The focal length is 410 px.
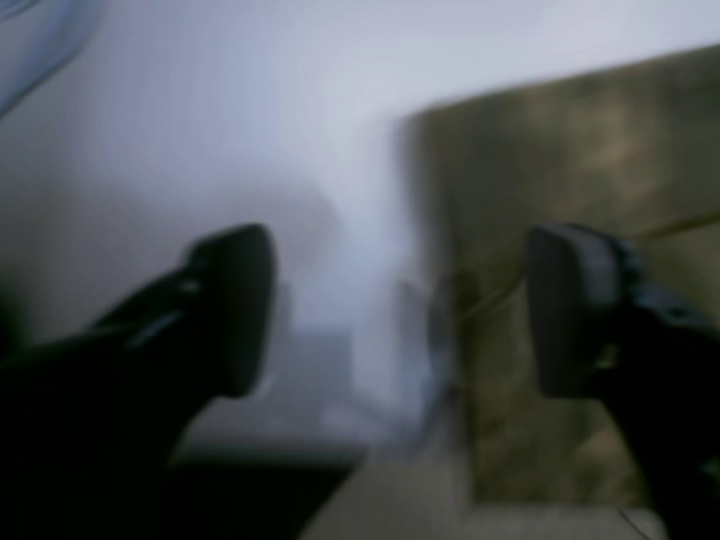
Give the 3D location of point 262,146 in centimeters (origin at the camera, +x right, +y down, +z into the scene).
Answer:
(-4.6, -6.0, 20.6)

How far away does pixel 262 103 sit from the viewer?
20.3 centimetres

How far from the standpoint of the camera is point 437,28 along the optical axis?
172 mm

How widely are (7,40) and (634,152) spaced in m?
0.339

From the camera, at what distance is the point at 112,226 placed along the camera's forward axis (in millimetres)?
239

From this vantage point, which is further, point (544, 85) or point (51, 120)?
point (51, 120)

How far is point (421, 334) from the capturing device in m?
0.196

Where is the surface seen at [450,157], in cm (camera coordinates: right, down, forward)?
(4.0, -5.0, 17.8)

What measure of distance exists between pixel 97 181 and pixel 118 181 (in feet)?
0.046

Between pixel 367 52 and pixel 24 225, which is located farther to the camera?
pixel 24 225

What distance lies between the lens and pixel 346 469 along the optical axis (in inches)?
8.63

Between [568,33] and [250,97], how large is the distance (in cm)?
14.4

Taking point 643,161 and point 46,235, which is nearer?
point 643,161

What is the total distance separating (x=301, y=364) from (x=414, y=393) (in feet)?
0.202

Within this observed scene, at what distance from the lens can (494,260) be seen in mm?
177

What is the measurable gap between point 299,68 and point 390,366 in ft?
0.487

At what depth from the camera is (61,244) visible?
251mm

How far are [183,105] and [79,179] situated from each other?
0.077 metres

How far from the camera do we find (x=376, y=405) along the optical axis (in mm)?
209

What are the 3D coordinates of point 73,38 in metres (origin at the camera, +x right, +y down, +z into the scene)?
(-0.153, -0.125, 0.238)

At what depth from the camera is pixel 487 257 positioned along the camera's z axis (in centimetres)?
17.8
